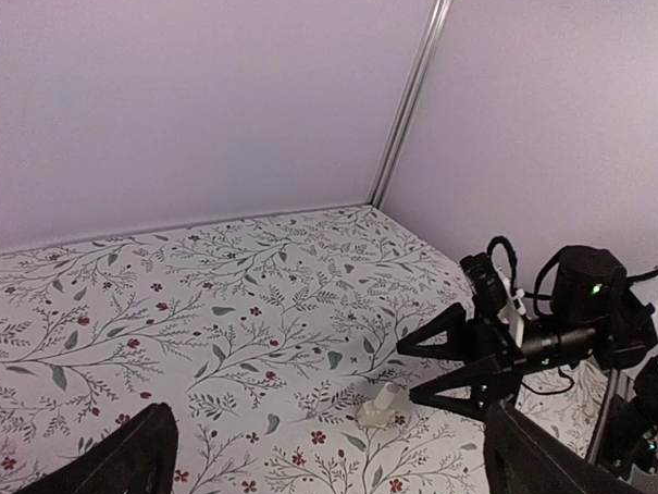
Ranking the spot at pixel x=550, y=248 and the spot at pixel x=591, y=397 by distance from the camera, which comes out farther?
spot at pixel x=550, y=248
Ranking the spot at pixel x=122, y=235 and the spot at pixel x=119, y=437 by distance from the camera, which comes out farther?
spot at pixel x=122, y=235
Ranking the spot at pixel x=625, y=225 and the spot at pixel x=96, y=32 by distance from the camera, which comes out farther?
spot at pixel x=625, y=225
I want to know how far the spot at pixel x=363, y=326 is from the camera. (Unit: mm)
531
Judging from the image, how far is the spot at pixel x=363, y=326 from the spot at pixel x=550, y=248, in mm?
455
